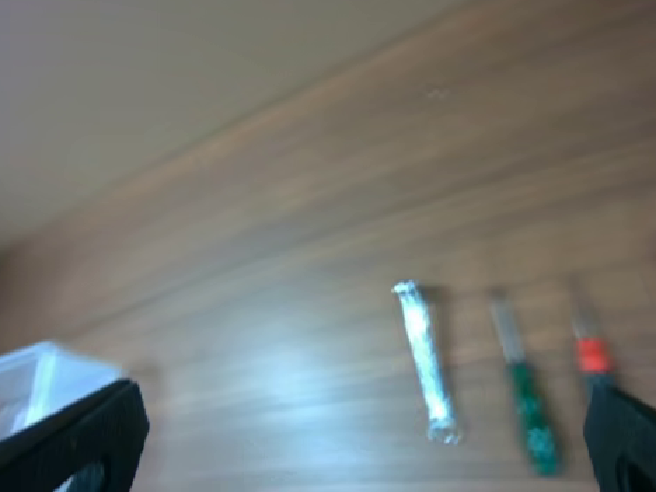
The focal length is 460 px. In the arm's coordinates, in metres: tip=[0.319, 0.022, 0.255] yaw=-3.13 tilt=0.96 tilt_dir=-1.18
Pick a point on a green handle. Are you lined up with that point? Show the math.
Green handle: at (538, 435)
Going straight down, the gripper lands at: (541, 437)
Offset right in the image: about -0.002 m
Offset up in the image: about 0.001 m
Image right, in the arm's axes = (cos(yaw), sin(yaw)) = (cos(-3.13), sin(-3.13)) = (-1.000, -0.012)
Image up, in the arm's axes = (-sin(yaw), cos(yaw)) = (0.012, -1.000)
Move = offset right * image right + offset up * image up = -0.002 * (-1.000, -0.012) + 0.001 * (0.012, -1.000) = (0.002, -0.001) m
New position = tip + move = (0.319, 0.022) + (0.002, -0.001) = (0.321, 0.021) m
Length of the move = sqrt(0.002^2 + (-0.001)^2) = 0.002 m
Lined up (within 0.02 m)? 0.002 < 0.02, so yes
